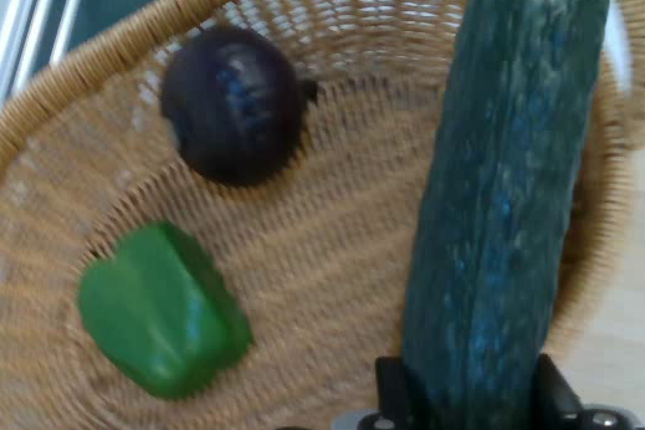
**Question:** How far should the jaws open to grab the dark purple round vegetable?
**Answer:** I'd estimate 2.9 in.

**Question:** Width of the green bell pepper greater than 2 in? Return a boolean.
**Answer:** True

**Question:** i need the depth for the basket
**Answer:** It's roughly 17.2 in from the lens.

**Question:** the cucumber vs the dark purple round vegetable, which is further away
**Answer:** Farther: the dark purple round vegetable

